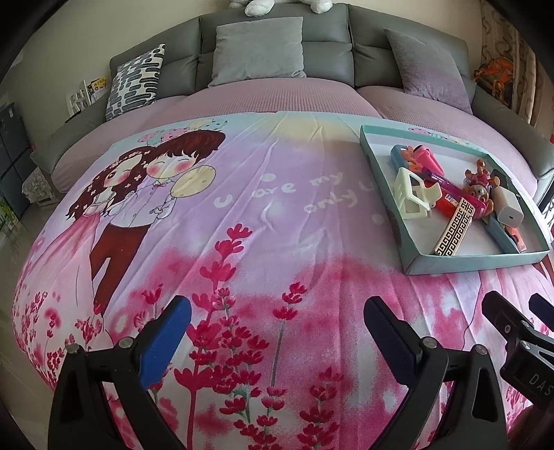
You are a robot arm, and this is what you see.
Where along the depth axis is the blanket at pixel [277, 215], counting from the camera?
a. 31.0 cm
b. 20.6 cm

b

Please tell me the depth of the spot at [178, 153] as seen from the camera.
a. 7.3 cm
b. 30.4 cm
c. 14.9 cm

b

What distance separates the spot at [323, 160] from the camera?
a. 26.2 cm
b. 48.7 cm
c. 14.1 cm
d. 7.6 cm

a

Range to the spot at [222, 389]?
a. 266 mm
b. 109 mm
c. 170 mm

b

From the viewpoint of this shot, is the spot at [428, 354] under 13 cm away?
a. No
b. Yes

b

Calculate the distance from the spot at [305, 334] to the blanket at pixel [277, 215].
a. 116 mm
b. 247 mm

a

